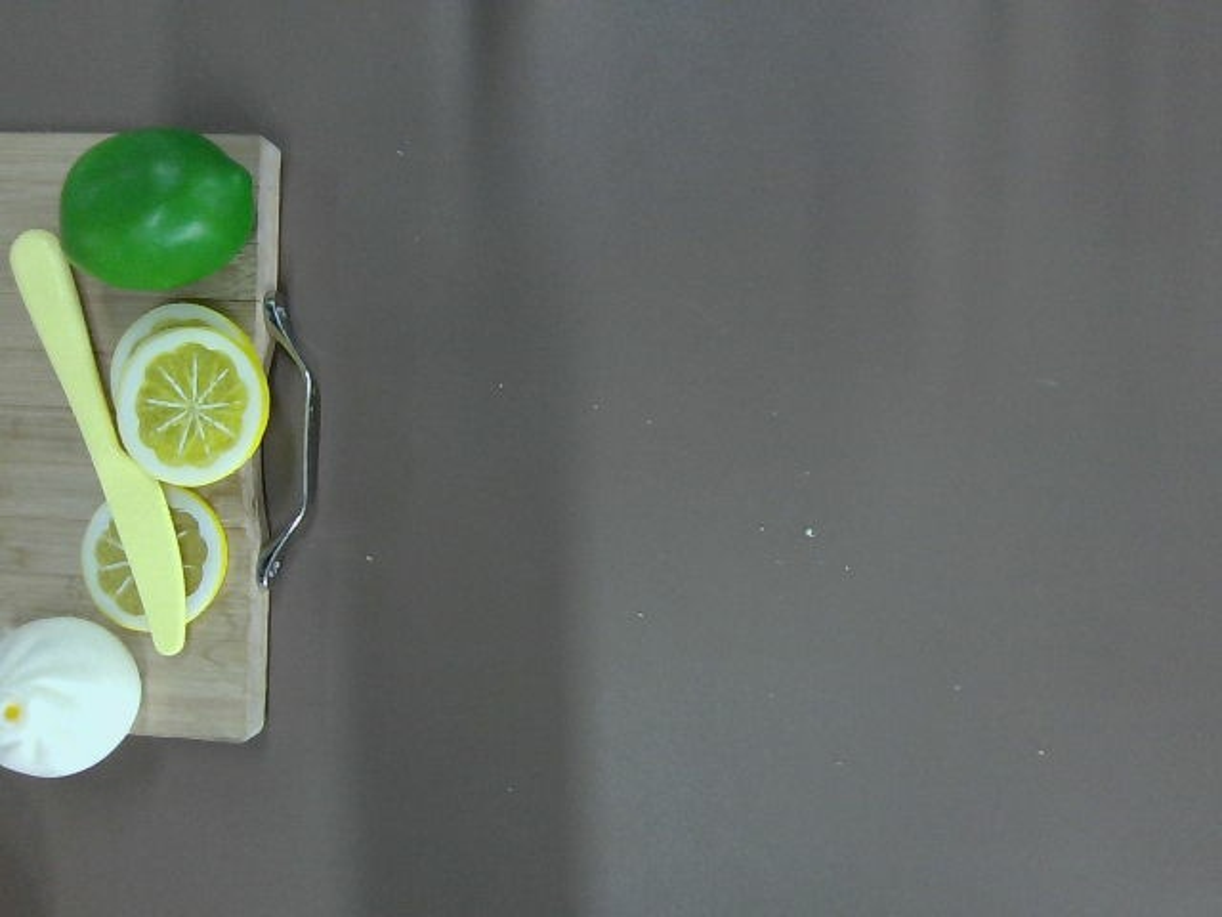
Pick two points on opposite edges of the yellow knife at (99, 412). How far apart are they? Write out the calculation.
Actual size ≈ 16.8 cm
Endpoints: (30, 232), (184, 635)
Size in the image = √((184 − 30)² + (635 − 232)²) = 431 px
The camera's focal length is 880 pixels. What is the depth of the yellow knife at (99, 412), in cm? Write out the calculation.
Depth = focal length × actual size ÷ size in the image = 880 × 16.8 ÷ 431 = 34.3 cm
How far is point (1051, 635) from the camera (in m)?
0.343
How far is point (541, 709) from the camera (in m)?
0.357
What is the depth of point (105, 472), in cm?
34.0
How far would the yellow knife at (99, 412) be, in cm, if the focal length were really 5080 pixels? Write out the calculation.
Depth = focal length × actual size ÷ size in the image = 5080 × 16.8 ÷ 431 = 198.0 cm
